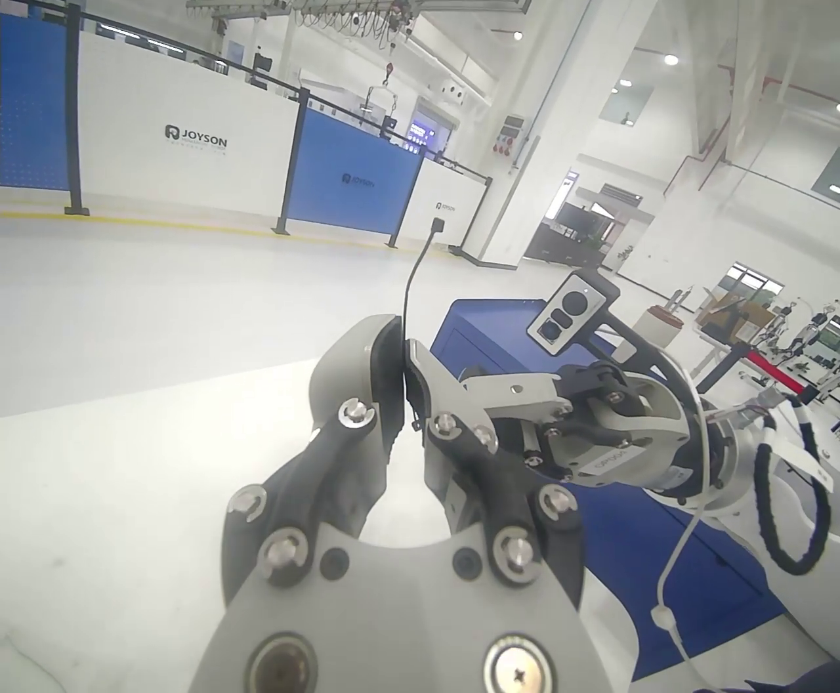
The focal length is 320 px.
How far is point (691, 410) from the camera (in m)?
0.175
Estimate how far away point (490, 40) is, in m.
4.196
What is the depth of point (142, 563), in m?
0.254
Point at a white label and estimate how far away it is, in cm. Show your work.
Location: (613, 458)
Edge pixels: (587, 473), (636, 446)
Size in the image = √((636 - 587)² + (473 - 446)²) = 56 px
True size ≈ 3.2 cm
Distance from the camera = focal length · true size / size in the image = 320 · 3.2 / 56 = 18.3 cm
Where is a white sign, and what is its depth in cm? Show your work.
Location: (170, 130)
Edge pixels: (172, 203), (190, 62)
Size in the image = √((190 - 172)² + (203 - 62)²) = 142 px
True size ≈ 96.3 cm
Distance from the camera = focal length · true size / size in the image = 320 · 96.3 / 142 = 217.0 cm
